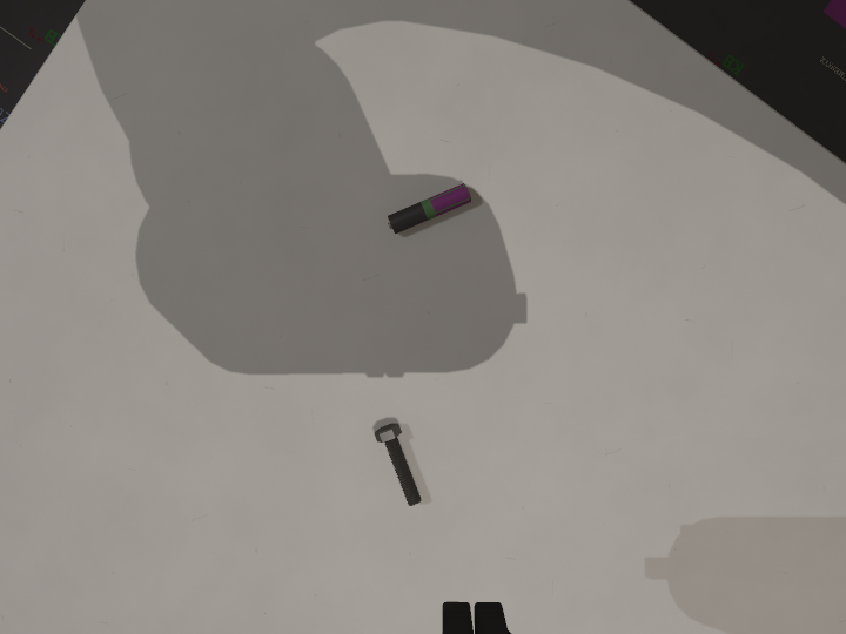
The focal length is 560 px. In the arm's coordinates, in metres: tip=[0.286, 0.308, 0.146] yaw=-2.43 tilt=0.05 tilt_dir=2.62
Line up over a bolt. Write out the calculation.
Bolt: pixel (398, 460)
Going straight down, the gripper lands at: (446, 450)
Gap right in the image ~ -0.026 m
Gap up in the image ~ -0.003 m
Image right, in the arm's axes = (cos(yaw), sin(yaw)) = (cos(-2.43), sin(-2.43)) = (-0.757, -0.653)
Image up, in the arm's axes = (-sin(yaw), cos(yaw)) = (0.653, -0.757)
Move = gap right * image right + gap up * image up = -0.026 * (-0.757, -0.653) + (-0.003) * (0.653, -0.757) = (0.018, 0.019) m
New position = tip + move = (0.286, 0.308) + (0.018, 0.019) = (0.304, 0.327) m
Distance to move = sqrt(0.018**2 + 0.019**2) = 0.026 m
Lined up before moving (within 0.02 m)? 0.026 >= 0.02, so no
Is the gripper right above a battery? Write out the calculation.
Battery: pixel (429, 208)
Going straight down, the gripper lands at: (446, 450)
Gap right in the image ~ -0.008 m
Gap up in the image ~ 0.131 m
Image right, in the arm's axes = (cos(yaw), sin(yaw)) = (cos(-2.43), sin(-2.43)) = (-0.757, -0.653)
Image up, in the arm's axes = (-sin(yaw), cos(yaw)) = (0.653, -0.757)
Move = gap right * image right + gap up * image up = -0.008 * (-0.757, -0.653) + 0.131 * (0.653, -0.757) = (0.092, -0.094) m
New position = tip + move = (0.286, 0.308) + (0.092, -0.094) = (0.378, 0.214) m
Distance to move = sqrt(0.092**2 + (-0.094)**2) = 0.132 m
Lined up (within 0.02 m)? 0.132 >= 0.02, so no
